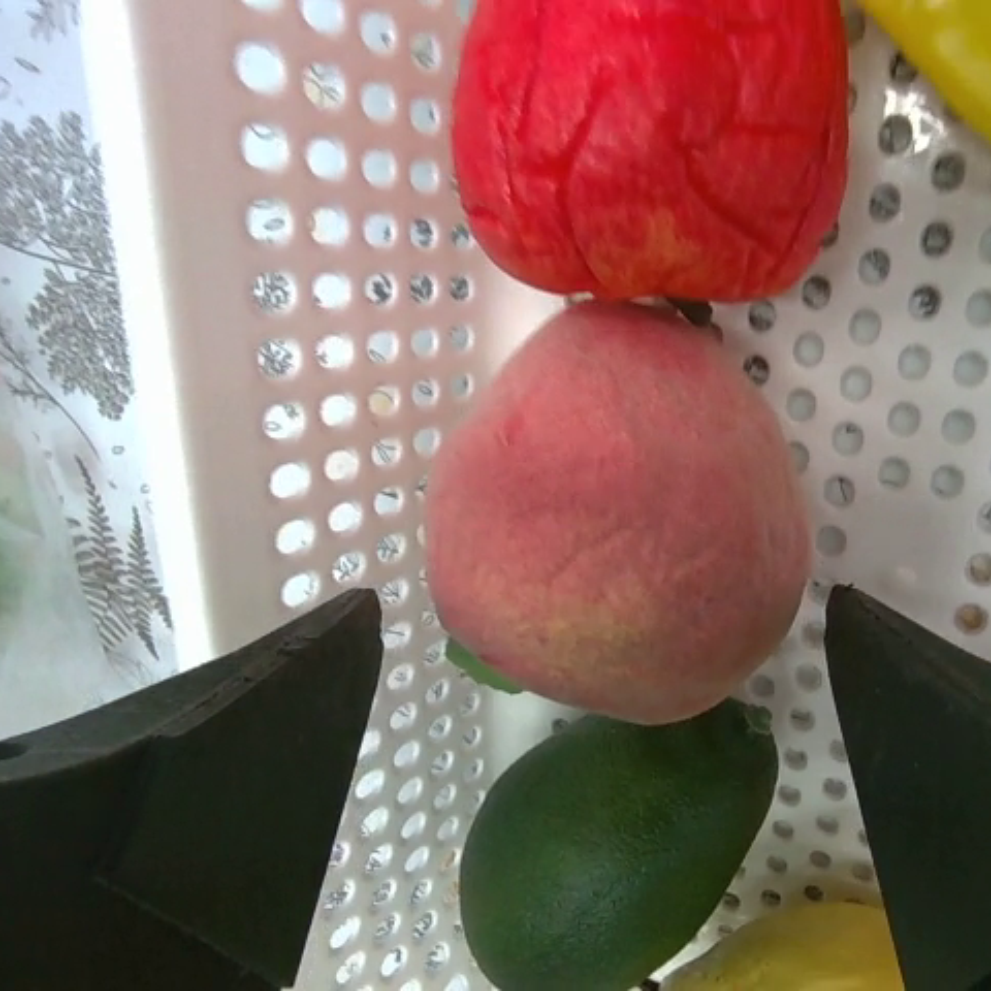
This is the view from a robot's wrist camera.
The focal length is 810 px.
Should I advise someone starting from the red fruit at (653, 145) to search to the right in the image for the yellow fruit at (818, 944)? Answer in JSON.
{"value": "yes"}
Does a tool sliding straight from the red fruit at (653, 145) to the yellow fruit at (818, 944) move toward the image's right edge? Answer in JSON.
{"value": "yes"}
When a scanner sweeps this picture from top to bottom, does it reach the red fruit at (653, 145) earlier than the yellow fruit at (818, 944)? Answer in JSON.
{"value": "yes"}
